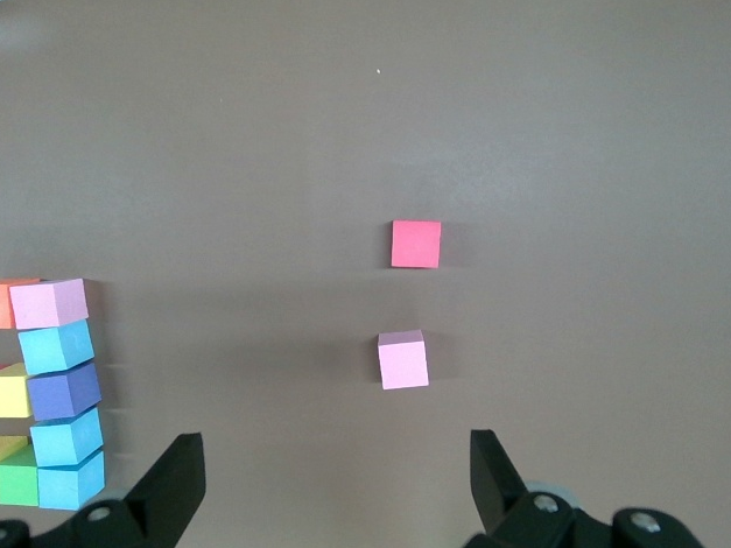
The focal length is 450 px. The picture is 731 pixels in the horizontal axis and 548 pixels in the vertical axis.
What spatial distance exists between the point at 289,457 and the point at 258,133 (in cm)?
47.7

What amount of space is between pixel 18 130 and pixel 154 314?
32.9cm

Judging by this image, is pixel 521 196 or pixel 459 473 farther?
pixel 459 473

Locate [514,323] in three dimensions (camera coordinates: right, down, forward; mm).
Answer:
(210, 70, 632)

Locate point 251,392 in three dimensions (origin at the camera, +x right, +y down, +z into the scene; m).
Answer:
(-0.170, 0.176, 0.671)

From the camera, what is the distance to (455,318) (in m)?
0.64

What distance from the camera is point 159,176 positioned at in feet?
2.11

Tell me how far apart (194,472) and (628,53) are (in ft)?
2.25

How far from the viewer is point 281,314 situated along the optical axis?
65.4cm

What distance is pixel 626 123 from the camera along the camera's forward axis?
590mm

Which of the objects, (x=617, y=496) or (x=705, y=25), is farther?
(x=617, y=496)

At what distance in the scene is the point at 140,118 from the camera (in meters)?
0.64

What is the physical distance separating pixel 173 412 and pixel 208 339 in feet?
0.42

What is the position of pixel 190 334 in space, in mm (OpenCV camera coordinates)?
(-259, 89, 667)

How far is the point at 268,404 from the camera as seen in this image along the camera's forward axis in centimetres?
67.1

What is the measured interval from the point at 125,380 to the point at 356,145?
0.49 metres

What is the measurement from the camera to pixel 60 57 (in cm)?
63.3

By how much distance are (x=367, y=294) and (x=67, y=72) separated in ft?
1.74

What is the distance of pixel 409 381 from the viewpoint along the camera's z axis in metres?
0.59

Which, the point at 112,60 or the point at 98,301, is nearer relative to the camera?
the point at 112,60

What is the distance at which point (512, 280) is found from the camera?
0.62 metres
